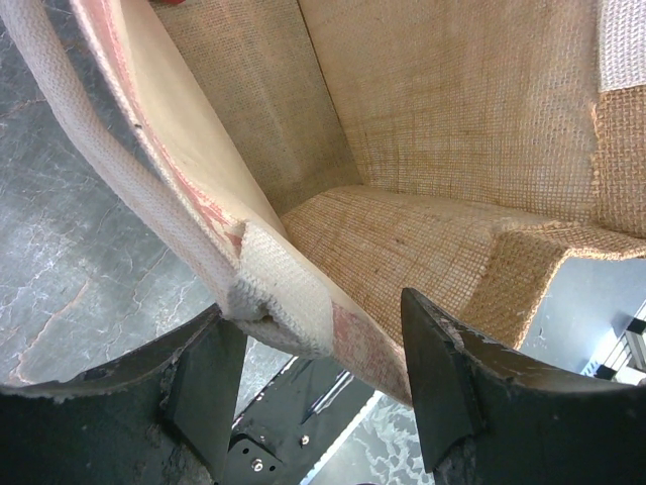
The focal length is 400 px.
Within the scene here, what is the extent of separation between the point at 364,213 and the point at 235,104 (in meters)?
0.149

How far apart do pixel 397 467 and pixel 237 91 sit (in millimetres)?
470

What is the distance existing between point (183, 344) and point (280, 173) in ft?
0.849

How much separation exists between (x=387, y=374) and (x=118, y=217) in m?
0.245

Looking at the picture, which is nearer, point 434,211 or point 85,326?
point 434,211

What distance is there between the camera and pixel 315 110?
1.116 ft

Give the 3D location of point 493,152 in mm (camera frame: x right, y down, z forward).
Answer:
(93, -51, 222)

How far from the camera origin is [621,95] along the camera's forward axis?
6.57 inches

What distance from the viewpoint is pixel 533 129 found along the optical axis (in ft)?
0.648

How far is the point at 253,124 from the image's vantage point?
31.8 cm

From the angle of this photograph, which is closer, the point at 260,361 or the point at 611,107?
the point at 611,107

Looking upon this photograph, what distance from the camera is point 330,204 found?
0.279 metres

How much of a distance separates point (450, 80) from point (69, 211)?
0.887 ft

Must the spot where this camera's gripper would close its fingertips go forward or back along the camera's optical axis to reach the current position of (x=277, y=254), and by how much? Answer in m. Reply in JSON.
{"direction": "back", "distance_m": 0.038}

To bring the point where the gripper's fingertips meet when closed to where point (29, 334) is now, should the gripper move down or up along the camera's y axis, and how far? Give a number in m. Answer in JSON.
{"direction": "down", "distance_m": 0.047}

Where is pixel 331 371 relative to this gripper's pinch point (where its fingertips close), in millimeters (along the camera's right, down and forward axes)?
(4, 116, 261)

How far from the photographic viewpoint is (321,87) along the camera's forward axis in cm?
33.9

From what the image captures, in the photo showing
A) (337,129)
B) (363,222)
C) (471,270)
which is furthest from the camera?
(337,129)

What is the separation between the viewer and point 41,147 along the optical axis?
259 millimetres

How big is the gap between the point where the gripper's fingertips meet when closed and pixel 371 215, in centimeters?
9.2

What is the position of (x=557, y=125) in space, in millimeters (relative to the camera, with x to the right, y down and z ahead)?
(110, -56, 187)

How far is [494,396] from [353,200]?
201 mm

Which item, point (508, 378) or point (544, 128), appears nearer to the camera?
point (508, 378)

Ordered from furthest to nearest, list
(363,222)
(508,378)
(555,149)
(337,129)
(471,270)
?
(337,129) > (363,222) > (555,149) > (471,270) > (508,378)

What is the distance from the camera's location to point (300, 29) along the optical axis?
1.058ft

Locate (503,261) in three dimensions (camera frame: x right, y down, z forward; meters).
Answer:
(0.064, 0.007, 0.145)

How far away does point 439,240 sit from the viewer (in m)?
0.175
